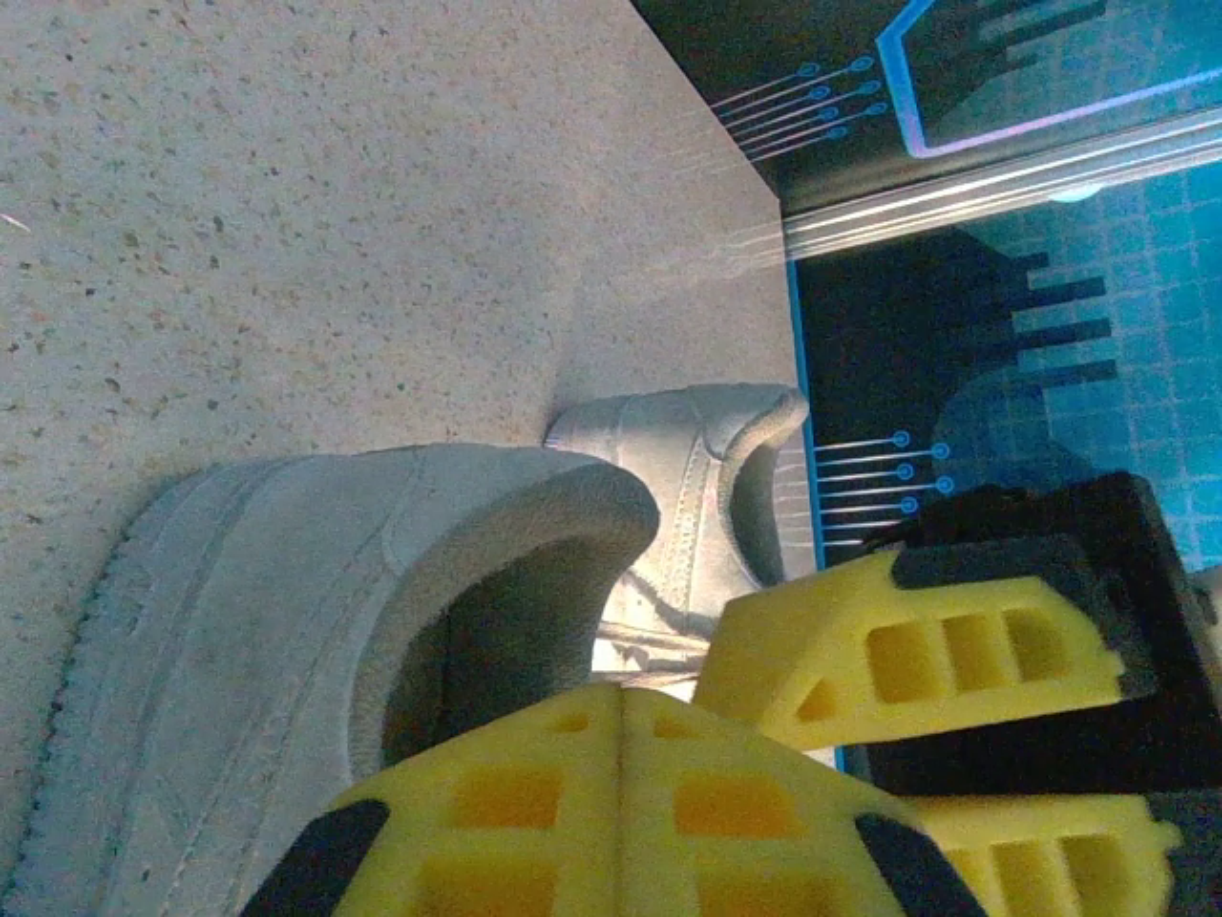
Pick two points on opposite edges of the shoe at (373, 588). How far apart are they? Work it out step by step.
Physical span ≈ 13.3 cm
Endpoints: (35, 810), (573, 457)
Span in pixels = √((573 − 35)² + (810 − 457)²) = 643 px
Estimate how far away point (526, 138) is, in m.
0.363
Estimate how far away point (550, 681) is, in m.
0.167
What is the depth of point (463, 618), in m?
0.169
